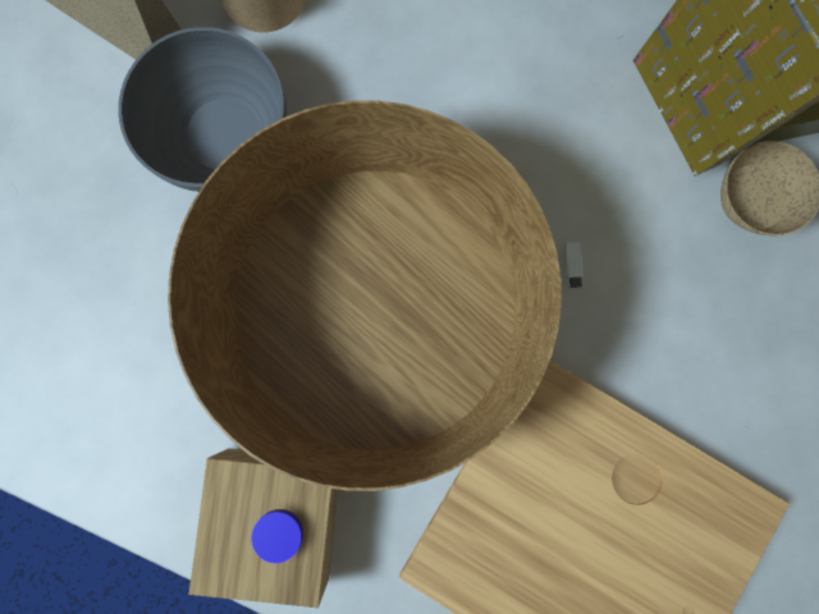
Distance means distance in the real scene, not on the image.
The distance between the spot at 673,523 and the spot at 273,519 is 25.7cm.
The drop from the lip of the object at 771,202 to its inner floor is 2.3cm.
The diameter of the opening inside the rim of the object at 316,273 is 20.6cm.
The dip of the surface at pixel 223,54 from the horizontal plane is 70 degrees.
